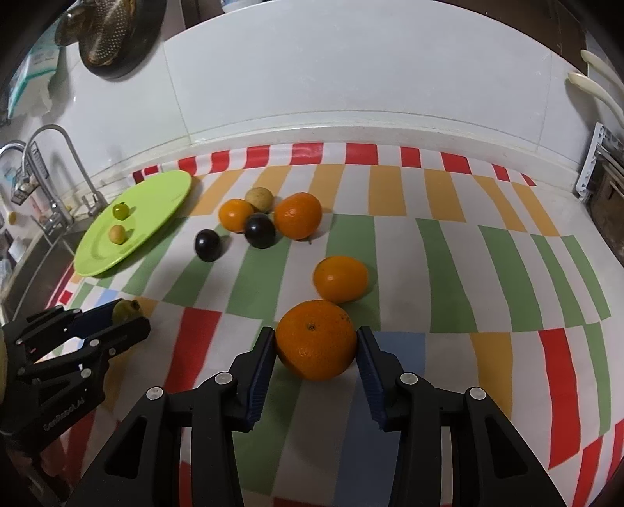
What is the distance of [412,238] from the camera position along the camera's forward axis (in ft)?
0.63

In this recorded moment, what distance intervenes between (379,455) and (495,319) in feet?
0.39

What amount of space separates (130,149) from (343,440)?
1.829ft

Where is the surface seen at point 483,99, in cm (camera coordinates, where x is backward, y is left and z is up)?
(-20.8, -23.2, 23.4)

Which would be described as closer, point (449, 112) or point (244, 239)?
point (244, 239)

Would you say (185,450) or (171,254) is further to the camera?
(171,254)

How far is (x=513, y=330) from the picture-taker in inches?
4.89

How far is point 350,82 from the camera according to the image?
0.24 metres

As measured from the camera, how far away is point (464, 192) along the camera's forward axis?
0.23m

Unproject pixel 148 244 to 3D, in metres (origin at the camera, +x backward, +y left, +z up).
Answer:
(-0.229, 0.193, 0.028)

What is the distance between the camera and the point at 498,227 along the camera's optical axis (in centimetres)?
19.0

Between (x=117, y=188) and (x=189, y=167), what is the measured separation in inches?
9.51

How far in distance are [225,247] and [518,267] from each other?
0.27 metres

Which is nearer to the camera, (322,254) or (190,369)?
(190,369)

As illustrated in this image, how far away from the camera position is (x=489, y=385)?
10.6cm

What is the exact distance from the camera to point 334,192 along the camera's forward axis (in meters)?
0.24

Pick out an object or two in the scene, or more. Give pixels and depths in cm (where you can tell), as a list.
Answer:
- strainer (105, 35)
- tan fruit (259, 200): 21.6 cm
- dark plum (260, 230): 18.8 cm

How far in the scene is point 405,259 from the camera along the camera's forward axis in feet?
0.58
